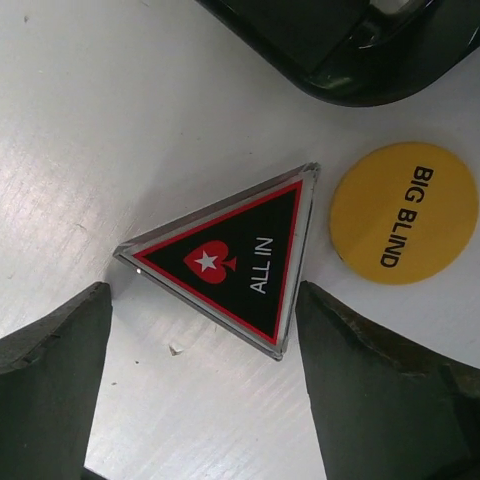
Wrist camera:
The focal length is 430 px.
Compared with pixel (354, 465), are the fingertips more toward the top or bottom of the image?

top

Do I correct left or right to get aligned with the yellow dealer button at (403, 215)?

right

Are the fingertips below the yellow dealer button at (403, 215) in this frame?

yes

